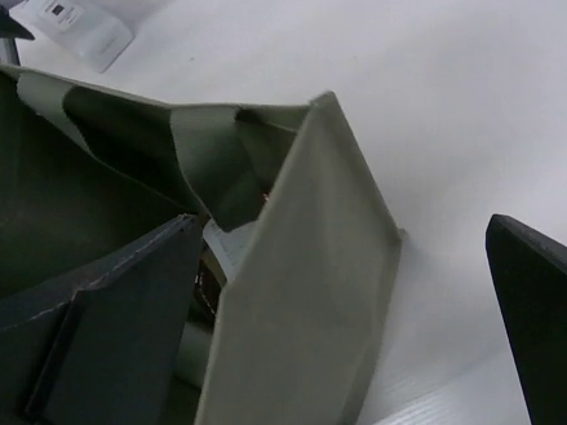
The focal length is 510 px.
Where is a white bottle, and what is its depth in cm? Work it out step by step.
Position in the image: (61, 8)
Endpoints: (61, 45), (92, 0)
Size in pixels = √((92 − 61)² + (45 − 0)²) = 55 px
Real size ≈ 7.5 cm
Depth = focal length × real size / size in pixels = 510 × 7.5 / 55 = 69.5 cm
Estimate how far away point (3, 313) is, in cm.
8.0
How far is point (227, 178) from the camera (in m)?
0.299
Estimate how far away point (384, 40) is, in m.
0.620
